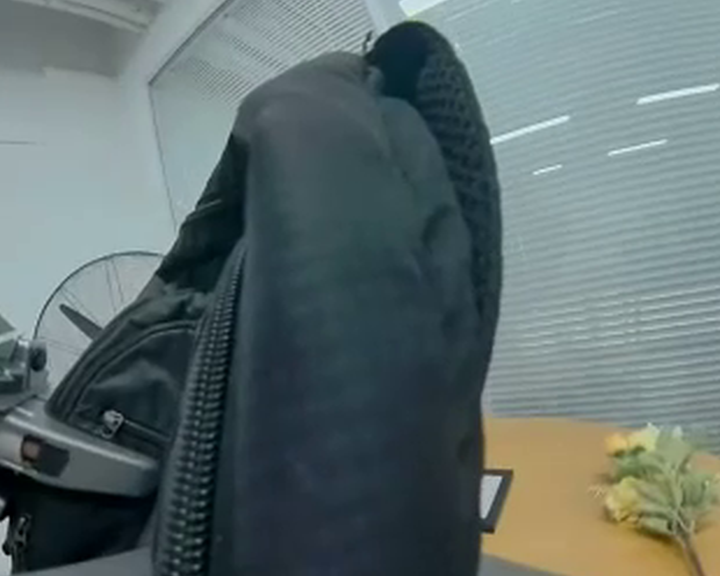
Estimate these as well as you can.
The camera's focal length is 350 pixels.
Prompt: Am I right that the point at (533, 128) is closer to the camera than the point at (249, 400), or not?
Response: No.

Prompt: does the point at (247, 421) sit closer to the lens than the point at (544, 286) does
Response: Yes.

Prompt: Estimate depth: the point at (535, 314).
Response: 82.4 cm.

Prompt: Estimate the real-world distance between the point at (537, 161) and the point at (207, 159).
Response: 115.5 cm.

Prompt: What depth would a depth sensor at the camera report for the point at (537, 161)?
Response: 80.4 cm.

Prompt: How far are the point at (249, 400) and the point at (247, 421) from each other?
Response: 0.4 cm.

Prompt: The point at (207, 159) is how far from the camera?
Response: 132.0 cm.

